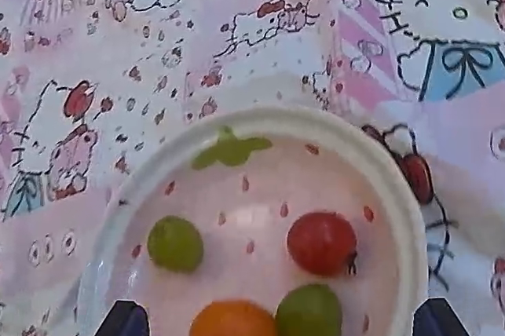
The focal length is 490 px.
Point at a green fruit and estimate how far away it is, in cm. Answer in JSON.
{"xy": [310, 315], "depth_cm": 21.0}
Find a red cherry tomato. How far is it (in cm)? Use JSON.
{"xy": [320, 237], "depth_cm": 22.6}
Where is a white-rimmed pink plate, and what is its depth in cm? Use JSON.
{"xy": [241, 173], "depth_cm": 28.6}
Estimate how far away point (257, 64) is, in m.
0.30
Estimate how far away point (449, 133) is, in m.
0.22
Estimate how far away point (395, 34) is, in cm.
26.7
